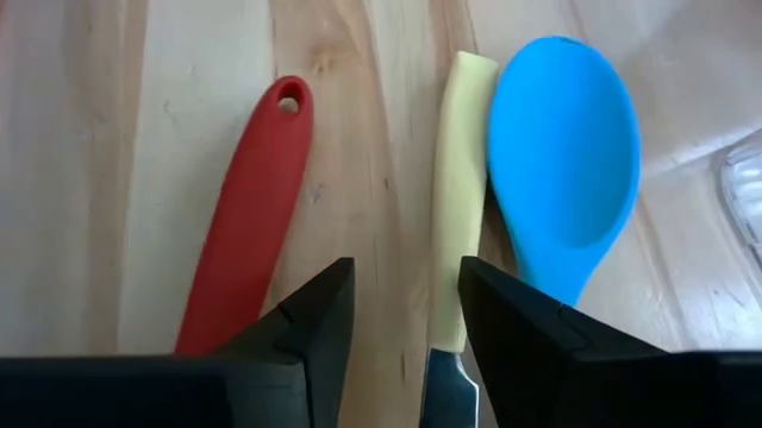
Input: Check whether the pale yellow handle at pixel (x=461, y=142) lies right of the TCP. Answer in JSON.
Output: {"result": true}
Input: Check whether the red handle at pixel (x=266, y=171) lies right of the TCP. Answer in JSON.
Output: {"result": false}
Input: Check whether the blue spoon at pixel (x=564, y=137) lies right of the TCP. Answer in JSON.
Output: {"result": true}
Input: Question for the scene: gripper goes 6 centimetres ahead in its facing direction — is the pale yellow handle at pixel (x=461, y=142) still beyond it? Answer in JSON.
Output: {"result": false}
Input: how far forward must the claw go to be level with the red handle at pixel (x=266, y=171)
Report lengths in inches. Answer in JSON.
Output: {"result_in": 0.9}
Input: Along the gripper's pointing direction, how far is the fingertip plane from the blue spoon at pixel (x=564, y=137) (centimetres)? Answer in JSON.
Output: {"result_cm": 4.5}
